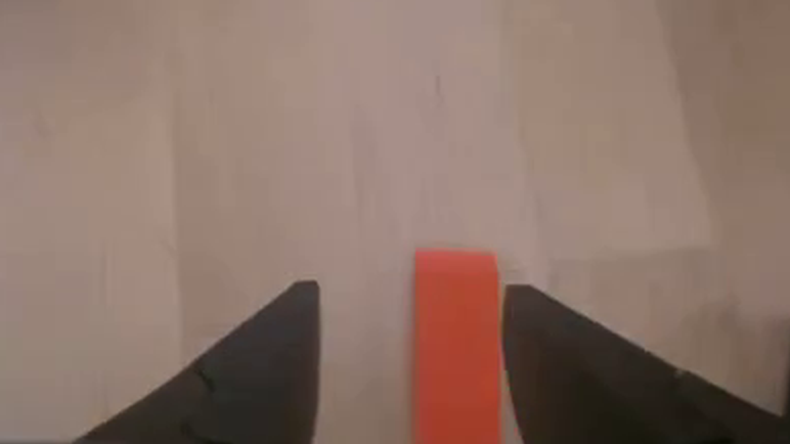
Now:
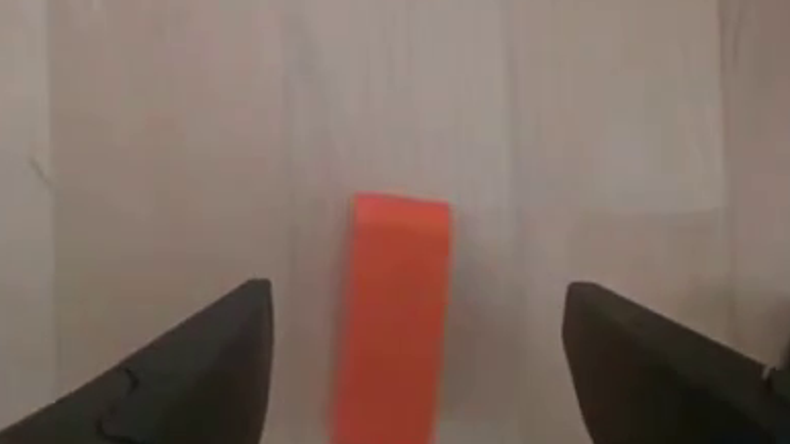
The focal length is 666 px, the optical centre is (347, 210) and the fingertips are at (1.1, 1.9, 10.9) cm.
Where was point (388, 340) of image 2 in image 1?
[455, 363]
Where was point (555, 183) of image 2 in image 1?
[571, 231]
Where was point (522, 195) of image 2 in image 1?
[546, 243]
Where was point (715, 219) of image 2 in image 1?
[704, 251]
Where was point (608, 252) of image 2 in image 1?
[622, 282]
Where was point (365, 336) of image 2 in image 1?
[436, 360]
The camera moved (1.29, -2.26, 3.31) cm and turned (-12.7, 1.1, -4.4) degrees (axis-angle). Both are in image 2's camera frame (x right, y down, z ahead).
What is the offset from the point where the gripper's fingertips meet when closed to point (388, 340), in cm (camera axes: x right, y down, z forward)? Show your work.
In image 1: (455, 363)
Lens distortion: small
Without the rotation = (455, 363) rotated by (12.7, -1.1, 4.4) degrees = (433, 220)
Disparity in y = 220 - 340 = -120 px
Pixels from centre = 220 - 210 = 10 px
Depth = (focal length * move down - pixels from centre * move ahead) / disparity = (666 * (-2.26) - 10 * 3.31) / (-120) = (-1505.16 - 33.1) / (-120) = -1538.26 / (-120) = 12.8 cm
Right of the camera = (x - centre x) * depth / focal length = (388 - 347) * 12.8 / 666 = 0.8 cm
Down from the camera = (y - centre y) * depth / focal length = (340 - 210) * 12.8 / 666 = 2.5 cm
Offset = (right, down, depth) - fingertips = (0.8, 2.5, 12.8) - (1.1, 1.9, 10.9) = (-0.3, 0.6, 1.9) cm
Between the fingers? no
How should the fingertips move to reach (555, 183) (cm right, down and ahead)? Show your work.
In image 1: (571, 231)
Lens distortion: small
Without the rotation = (571, 231) rotated by (12.7, -1.1, 4.4) degrees = (563, 99)
Disparity in y = 99 - 183 = -84 px
Pixels from centre = 99 - 210 = -111 px
Depth = (focal length * move down - pixels from centre * move ahead) / disparity = (666 * (-2.26) - (-111) * 3.31) / (-84) = (-1505.16 - (-367.41)) / (-84) = -1137.75 / (-84) = 13.5 cm
Right of the camera = (x - centre x) * depth / focal length = (555 - 347) * 13.5 / 666 = 4.2 cm
Down from the camera = (y - centre y) * depth / focal length = (183 - 210) * 13.5 / 666 = -0.5 cm
Offset = (right, down, depth) - fingertips = (4.2, -0.5, 13.5) - (1.1, 1.9, 10.9) = (3.1, -2.4, 2.6) cm
Between the fingers? no
